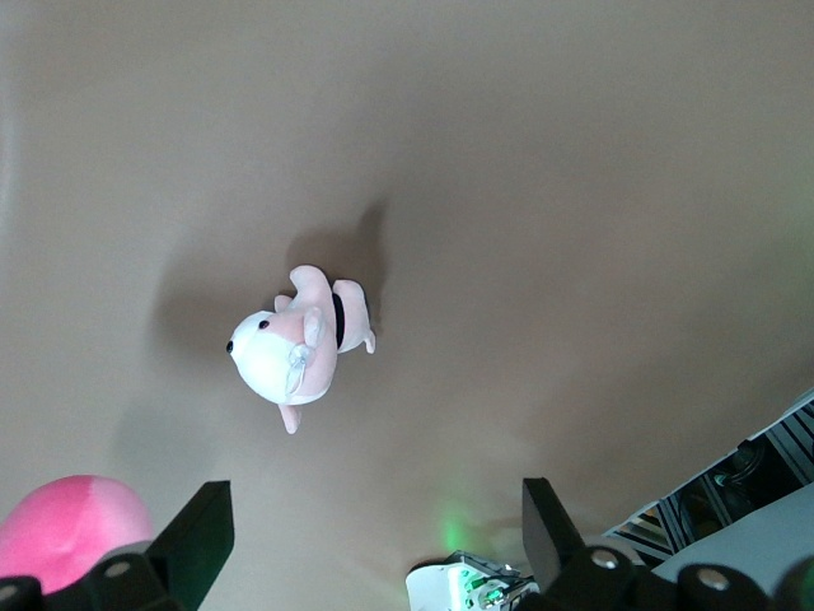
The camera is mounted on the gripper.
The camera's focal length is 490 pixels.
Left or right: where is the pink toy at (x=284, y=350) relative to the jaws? left
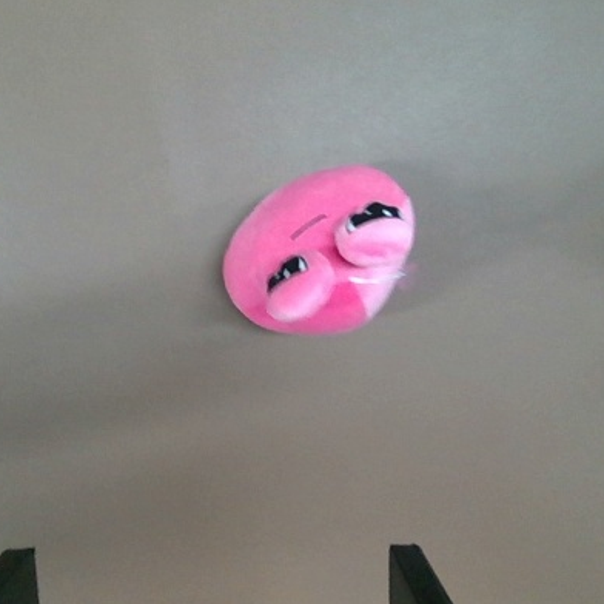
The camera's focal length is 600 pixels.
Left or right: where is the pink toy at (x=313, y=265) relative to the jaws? right
